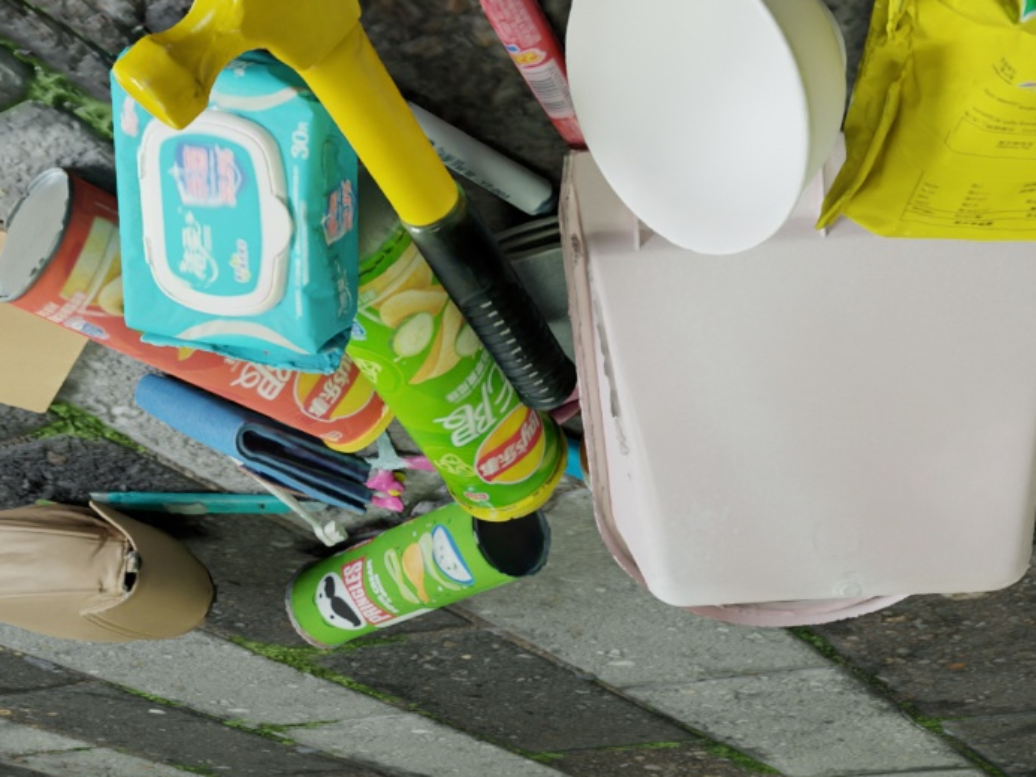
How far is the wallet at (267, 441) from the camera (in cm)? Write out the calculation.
Edges: (135, 391), (371, 493)
Actual span parallel to the image plane ≈ 15.2 cm
Span in the image = √((371 - 135)² + (493 - 391)²) = 257 px
Focal length ≈ 1370 px
Depth = focal length · actual span / span in the image = 1370 · 15.2 / 257 = 81.0 cm
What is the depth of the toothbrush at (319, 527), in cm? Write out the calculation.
Edges: (239, 463), (332, 546)
Actual span parallel to the image plane ≈ 8.7 cm
Span in the image = √((332 - 239)² + (546 - 463)²) = 125 px
Depth = focal length · actual span / span in the image = 1370 · 8.7 / 125 = 95.4 cm
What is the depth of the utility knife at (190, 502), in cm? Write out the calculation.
Edges: (96, 502), (286, 504)
Actual span parallel to the image plane ≈ 13.9 cm
Span in the image = √((286 - 96)² + (504 - 502)²) = 190 px
Depth = focal length · actual span / span in the image = 1370 · 13.9 / 190 = 100.2 cm
